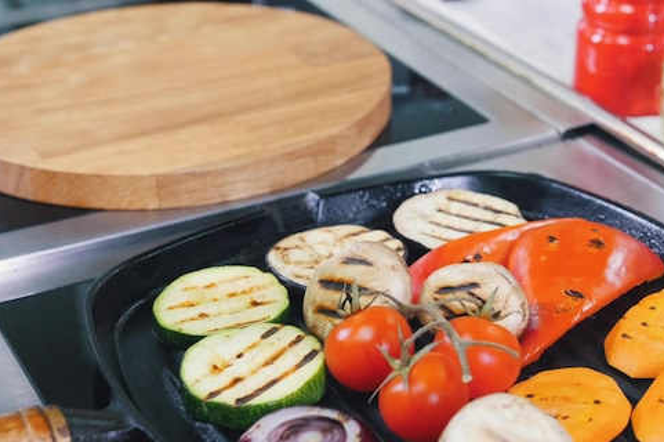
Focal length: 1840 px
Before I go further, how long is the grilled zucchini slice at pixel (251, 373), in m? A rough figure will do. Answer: Around 0.06 m, longest side.
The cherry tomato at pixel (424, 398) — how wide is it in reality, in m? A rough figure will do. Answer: About 0.04 m, judging by the image.
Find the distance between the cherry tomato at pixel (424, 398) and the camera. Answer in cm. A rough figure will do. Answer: It's about 72 cm away.
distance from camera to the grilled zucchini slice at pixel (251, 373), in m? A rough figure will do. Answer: The grilled zucchini slice at pixel (251, 373) sits about 0.77 m away.
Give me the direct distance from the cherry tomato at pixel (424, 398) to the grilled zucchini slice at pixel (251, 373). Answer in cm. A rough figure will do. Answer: Close to 9 cm.
